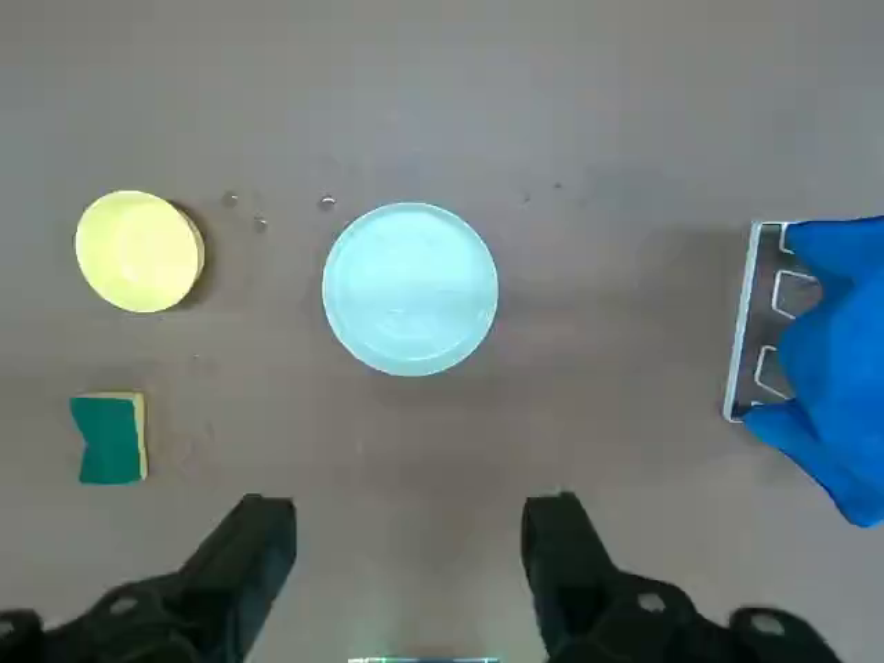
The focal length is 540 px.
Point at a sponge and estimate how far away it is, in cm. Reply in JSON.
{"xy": [109, 437], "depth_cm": 58.7}
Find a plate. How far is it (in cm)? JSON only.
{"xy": [410, 289], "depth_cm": 57.6}
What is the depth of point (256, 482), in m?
0.63
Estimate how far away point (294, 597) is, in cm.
67.1
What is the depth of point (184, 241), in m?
0.56
